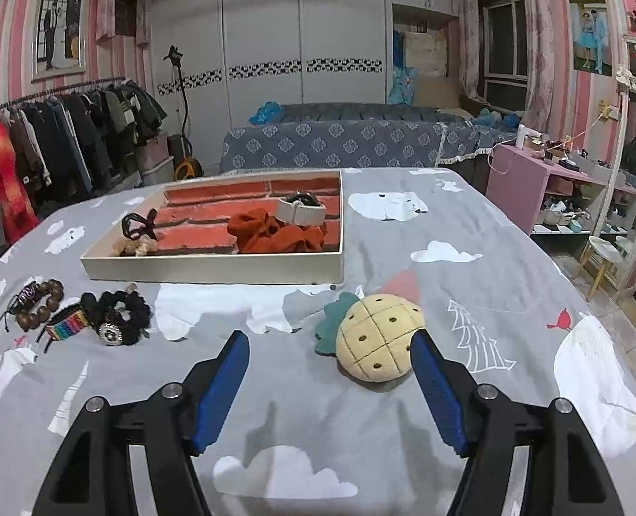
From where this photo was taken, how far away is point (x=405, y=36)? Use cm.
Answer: Approximately 264 cm.
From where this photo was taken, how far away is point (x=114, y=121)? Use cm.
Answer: Approximately 161 cm.
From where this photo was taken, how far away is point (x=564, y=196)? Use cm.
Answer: Approximately 126 cm.
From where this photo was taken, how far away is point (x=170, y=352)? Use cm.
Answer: Approximately 20 cm.
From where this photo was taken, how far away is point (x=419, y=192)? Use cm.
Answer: Approximately 43 cm.
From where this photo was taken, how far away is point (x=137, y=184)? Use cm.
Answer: Approximately 228 cm.
